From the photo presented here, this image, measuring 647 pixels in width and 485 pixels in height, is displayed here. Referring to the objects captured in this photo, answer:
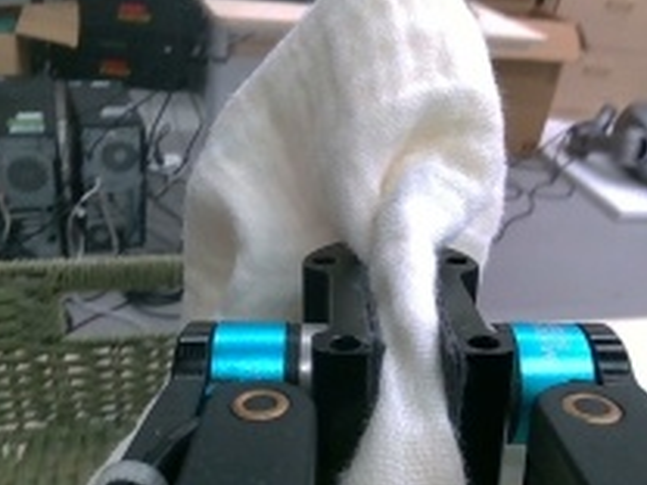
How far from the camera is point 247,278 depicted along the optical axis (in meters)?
0.138

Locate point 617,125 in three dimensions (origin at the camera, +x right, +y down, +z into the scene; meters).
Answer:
(1.133, -0.448, 2.621)

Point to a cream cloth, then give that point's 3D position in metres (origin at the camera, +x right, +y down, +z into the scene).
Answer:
(387, 175), at (0.011, -0.012, 0.120)

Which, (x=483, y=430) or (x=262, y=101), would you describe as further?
(x=262, y=101)

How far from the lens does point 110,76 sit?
2695 millimetres

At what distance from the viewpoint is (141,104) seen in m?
2.600

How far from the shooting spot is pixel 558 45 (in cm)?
242.5

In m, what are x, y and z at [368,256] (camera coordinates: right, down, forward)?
(0.007, 0.002, 0.109)

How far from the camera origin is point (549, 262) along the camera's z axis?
2030 mm

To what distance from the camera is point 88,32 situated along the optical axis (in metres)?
2.591

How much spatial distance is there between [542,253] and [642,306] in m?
0.319

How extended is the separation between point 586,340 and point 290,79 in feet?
0.269

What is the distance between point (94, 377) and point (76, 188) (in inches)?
51.79

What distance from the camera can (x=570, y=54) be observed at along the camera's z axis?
8.049ft

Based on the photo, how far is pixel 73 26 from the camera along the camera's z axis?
2410mm

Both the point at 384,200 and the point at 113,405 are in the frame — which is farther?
the point at 113,405

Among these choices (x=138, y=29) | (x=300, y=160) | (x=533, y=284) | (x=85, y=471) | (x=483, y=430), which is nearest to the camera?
(x=483, y=430)

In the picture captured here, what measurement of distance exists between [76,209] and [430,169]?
1574 millimetres
